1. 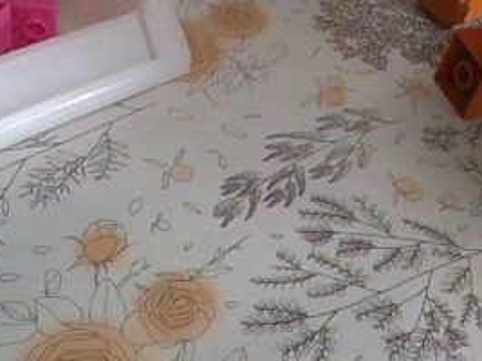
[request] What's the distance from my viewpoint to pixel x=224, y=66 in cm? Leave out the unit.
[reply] 35
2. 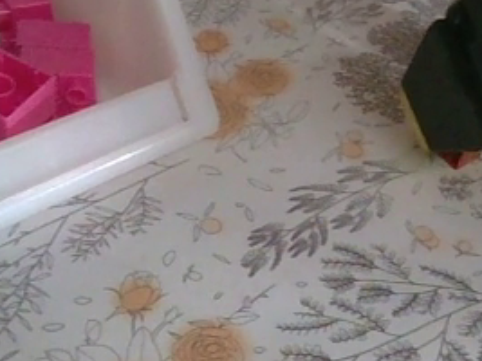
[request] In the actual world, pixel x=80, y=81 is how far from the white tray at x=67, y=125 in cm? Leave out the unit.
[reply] 5
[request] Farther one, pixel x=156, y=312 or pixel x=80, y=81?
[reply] pixel x=80, y=81
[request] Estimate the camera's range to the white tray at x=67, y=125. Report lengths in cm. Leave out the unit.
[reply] 28
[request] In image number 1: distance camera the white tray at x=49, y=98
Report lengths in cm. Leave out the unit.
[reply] 27
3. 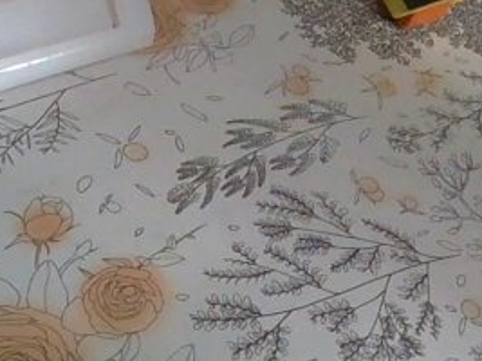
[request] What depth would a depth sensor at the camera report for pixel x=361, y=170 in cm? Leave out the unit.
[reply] 31
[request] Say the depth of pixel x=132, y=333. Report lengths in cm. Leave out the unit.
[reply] 23
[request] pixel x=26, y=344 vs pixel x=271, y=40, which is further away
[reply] pixel x=271, y=40
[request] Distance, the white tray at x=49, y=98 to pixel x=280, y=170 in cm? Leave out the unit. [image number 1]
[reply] 10
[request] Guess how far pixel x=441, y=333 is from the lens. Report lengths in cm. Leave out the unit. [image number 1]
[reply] 26
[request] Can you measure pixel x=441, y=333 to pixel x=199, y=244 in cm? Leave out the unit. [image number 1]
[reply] 10
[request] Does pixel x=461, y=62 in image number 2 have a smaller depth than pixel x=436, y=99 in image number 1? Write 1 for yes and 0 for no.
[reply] 1
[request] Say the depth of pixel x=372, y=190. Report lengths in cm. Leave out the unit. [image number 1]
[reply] 31
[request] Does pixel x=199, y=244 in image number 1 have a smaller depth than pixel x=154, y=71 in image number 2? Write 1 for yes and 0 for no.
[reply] 1
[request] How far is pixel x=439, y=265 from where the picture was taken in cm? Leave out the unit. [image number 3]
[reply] 29
